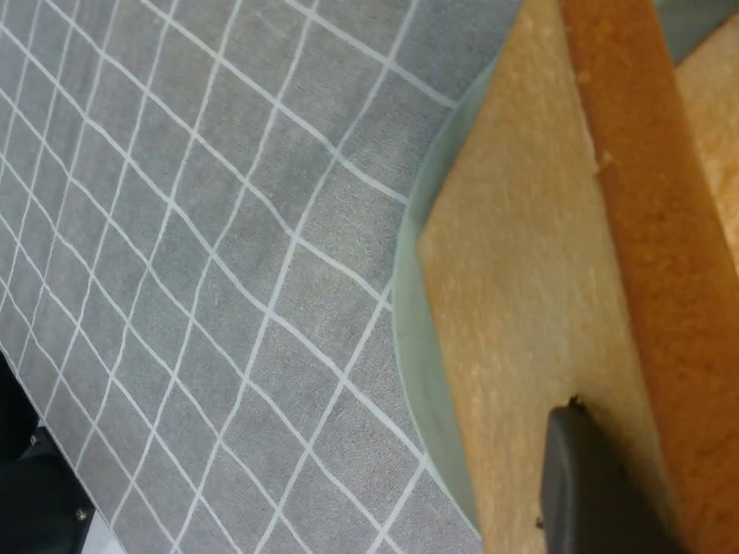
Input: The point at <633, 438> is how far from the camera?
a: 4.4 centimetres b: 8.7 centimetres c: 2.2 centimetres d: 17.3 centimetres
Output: b: 8.7 centimetres
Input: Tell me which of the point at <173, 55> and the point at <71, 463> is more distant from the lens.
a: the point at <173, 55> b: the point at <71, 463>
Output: b: the point at <71, 463>
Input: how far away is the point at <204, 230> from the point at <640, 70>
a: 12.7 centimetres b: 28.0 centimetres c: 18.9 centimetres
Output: b: 28.0 centimetres
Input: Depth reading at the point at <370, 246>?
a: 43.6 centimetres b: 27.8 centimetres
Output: b: 27.8 centimetres
